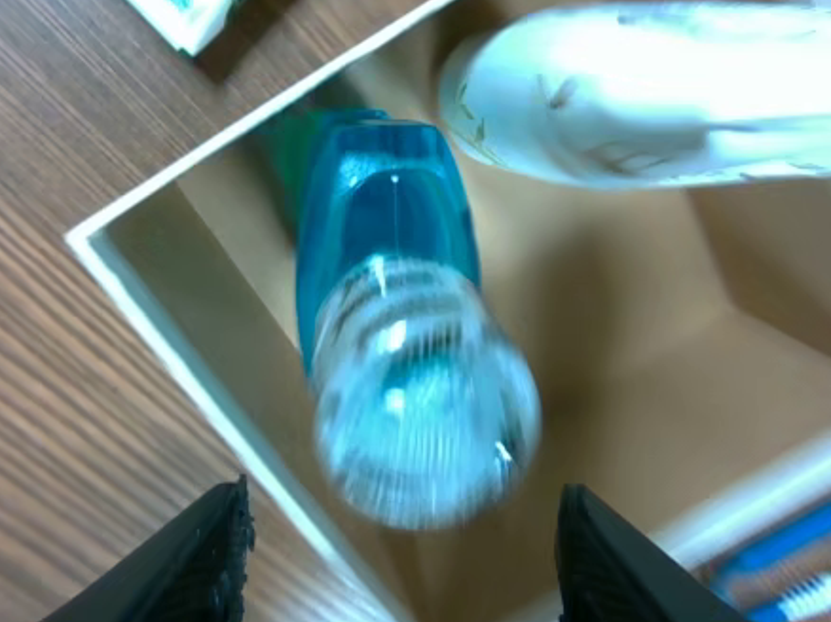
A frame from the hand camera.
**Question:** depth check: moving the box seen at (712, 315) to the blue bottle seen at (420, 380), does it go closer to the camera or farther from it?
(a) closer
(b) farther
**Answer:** (a) closer

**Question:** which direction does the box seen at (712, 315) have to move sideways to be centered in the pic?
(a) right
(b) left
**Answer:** (b) left

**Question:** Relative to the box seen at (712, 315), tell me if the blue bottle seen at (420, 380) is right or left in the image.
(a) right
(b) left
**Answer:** (b) left

